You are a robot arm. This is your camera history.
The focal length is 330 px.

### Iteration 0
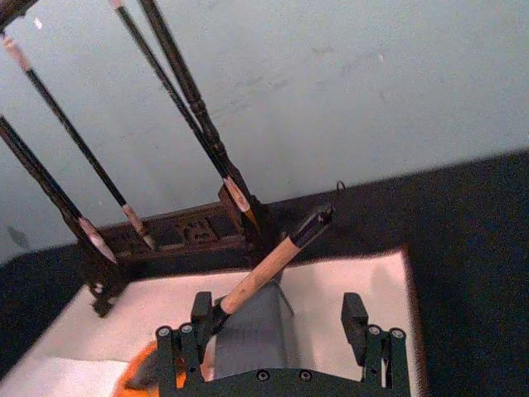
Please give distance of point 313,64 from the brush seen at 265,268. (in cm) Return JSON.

{"value_cm": 26.3}

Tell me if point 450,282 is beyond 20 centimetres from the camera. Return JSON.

{"value": true}

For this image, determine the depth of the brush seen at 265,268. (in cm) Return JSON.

{"value_cm": 23.7}

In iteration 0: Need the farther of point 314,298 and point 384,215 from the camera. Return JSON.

{"value": "point 384,215"}

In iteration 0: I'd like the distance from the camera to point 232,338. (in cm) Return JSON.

{"value_cm": 26.3}


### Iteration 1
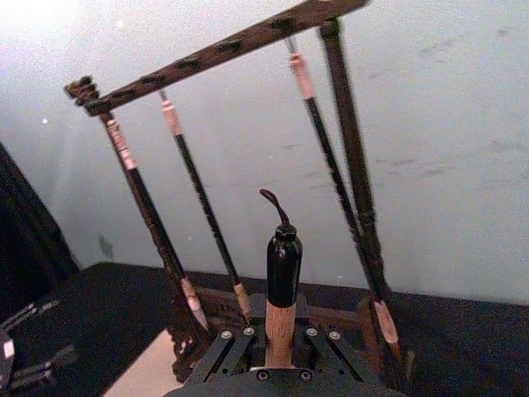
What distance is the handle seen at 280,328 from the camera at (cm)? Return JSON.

{"value_cm": 13.2}


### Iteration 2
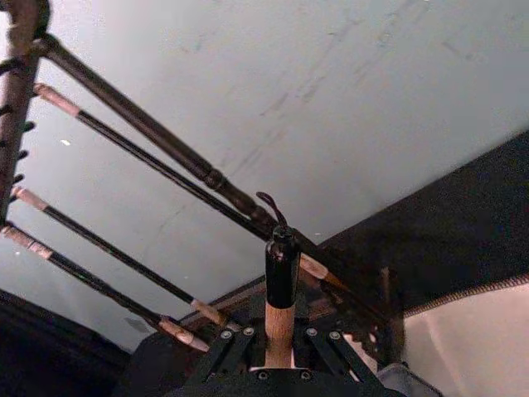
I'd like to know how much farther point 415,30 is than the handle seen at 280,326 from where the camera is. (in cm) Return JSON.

{"value_cm": 13.0}

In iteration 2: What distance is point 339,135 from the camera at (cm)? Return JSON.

{"value_cm": 35.1}

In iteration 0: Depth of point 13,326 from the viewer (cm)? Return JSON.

{"value_cm": 52.8}

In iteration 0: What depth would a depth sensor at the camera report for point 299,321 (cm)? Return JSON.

{"value_cm": 30.7}

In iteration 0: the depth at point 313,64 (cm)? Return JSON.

{"value_cm": 38.6}

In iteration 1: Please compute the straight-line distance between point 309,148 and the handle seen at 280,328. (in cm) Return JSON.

{"value_cm": 30.0}

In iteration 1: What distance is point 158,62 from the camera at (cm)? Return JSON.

{"value_cm": 45.7}

